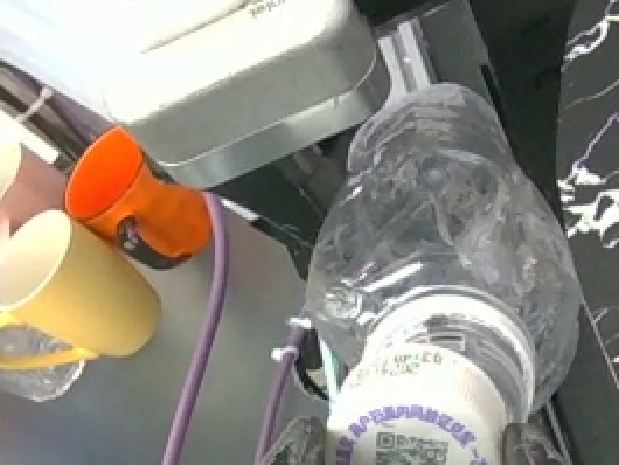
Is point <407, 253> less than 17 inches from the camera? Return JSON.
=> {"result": true}
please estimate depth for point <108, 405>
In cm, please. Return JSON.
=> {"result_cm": 70.6}
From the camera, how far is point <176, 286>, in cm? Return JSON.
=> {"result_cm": 73.2}
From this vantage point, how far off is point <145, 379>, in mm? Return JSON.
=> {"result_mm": 695}
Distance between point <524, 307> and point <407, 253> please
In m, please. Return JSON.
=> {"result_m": 0.026}
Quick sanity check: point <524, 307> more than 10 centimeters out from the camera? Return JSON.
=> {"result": true}
